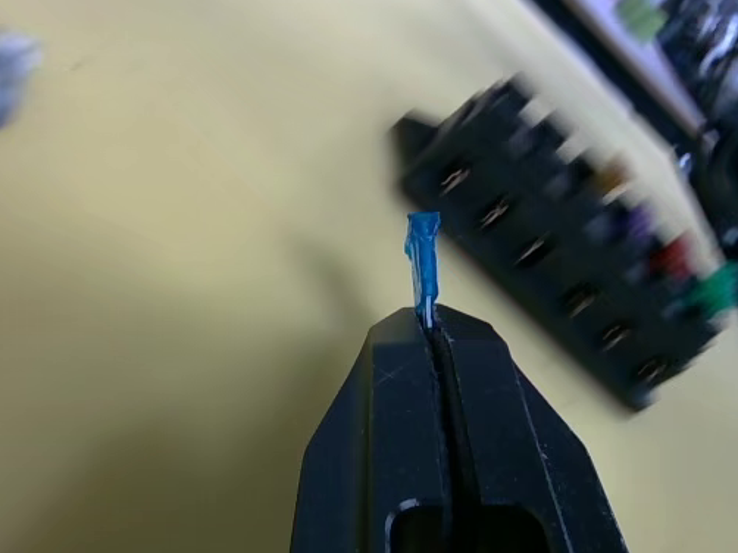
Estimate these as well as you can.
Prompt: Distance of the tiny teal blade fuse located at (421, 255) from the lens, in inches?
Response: Close to 4.4 inches.

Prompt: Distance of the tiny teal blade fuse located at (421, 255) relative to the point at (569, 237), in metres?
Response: approx 0.073 metres

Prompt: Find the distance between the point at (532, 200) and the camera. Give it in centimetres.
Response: Roughly 16.6 centimetres.

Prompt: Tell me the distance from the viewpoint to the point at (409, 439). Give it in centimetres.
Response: 6.2 centimetres from the camera.

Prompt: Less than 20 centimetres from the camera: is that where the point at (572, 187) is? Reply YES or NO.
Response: YES.

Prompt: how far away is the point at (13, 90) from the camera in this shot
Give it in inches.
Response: That's 4.2 inches.

